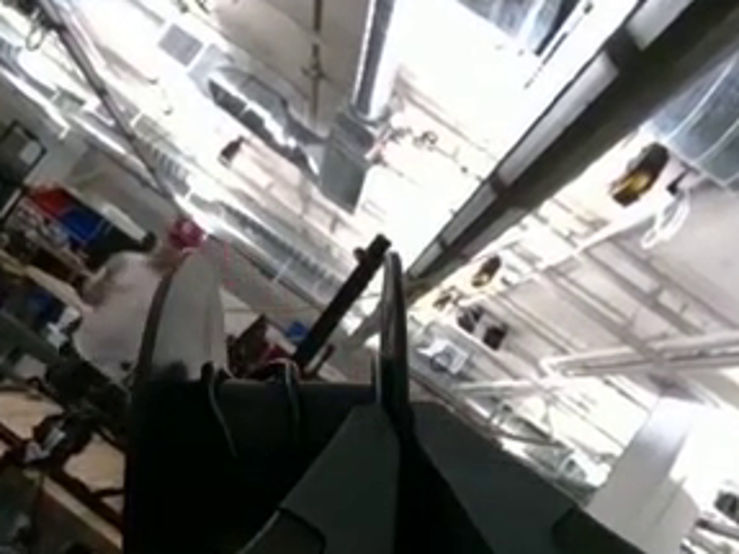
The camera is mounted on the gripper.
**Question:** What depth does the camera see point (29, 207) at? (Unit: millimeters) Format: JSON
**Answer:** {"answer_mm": 5560}

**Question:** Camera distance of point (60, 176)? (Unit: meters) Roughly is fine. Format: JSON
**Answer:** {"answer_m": 5.65}

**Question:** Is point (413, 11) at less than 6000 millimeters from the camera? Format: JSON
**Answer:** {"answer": true}

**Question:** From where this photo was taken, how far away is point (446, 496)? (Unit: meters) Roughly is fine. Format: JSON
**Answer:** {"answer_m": 0.08}

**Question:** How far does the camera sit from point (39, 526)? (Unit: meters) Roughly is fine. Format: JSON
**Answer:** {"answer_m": 2.03}

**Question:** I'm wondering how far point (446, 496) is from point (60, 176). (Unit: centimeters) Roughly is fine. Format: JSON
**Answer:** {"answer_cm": 601}

